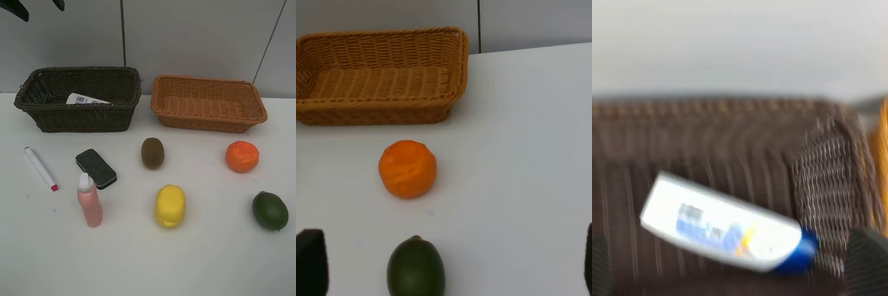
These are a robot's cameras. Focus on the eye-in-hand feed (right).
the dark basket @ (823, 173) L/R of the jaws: right
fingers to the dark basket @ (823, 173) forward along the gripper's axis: 0.257m
